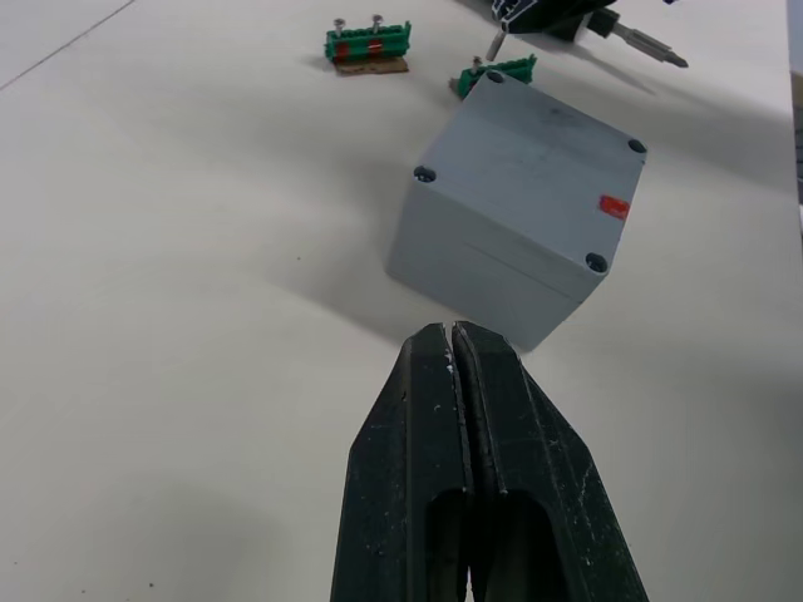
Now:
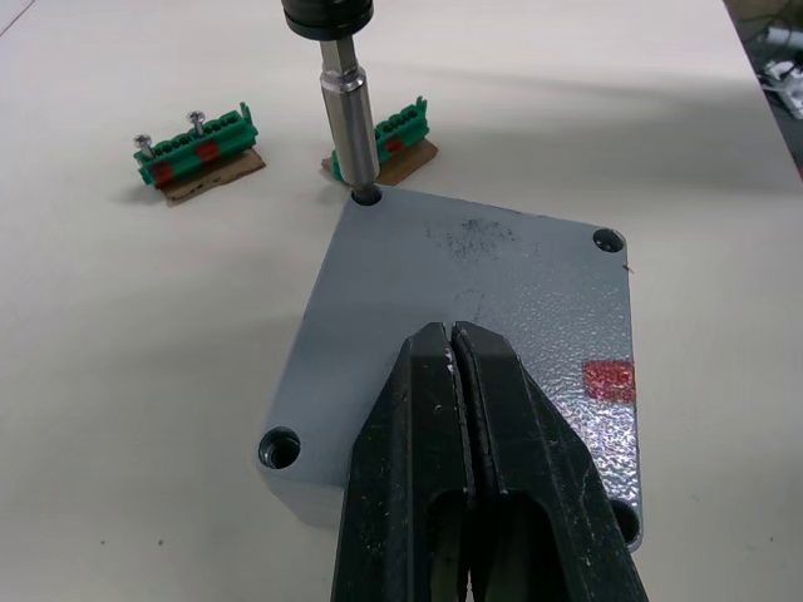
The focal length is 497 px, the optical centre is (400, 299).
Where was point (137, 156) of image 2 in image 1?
[329, 33]
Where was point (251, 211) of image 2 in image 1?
[392, 97]
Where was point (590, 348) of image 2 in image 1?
[607, 190]
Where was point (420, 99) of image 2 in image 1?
[532, 56]
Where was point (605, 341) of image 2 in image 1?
[616, 190]
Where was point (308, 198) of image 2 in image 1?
[433, 101]
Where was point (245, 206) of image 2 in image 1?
[388, 93]
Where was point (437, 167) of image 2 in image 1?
hidden
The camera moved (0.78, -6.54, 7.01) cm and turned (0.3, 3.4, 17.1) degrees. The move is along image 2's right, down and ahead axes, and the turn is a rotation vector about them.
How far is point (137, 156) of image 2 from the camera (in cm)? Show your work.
Same point in image 1: (329, 33)
Lens distortion: small
With the camera's turn undone = (329, 33) rotated by (-0.3, -3.4, -17.1) degrees = (223, 70)
Shift in x = 223 - 137 = 86 px
Pixels from centre = 223 - 400 = -177 px
Depth = (focal length * move right - pixels from centre * move ahead) / shift = (497 * 0.78 - (-177) * 7.01) / 86 = (387.66 - (-1240.77)) / 86 = 1628.43 / 86 = 18.9 cm
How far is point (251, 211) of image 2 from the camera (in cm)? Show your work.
Same point in image 1: (392, 97)
Lens distortion: small
With the camera's turn undone = (392, 97) rotated by (-0.3, -3.4, -17.1) degrees = (304, 114)
Shift in y = 114 - 211 = -97 px
Pixels from centre = 114 - 299 = -185 px
Depth = (focal length * move down - pixels from centre * move ahead) / shift = (497 * (-6.54) - (-185) * 7.01) / (-97) = (-3250.38 - (-1296.85)) / (-97) = -1953.53 / (-97) = 20.1 cm
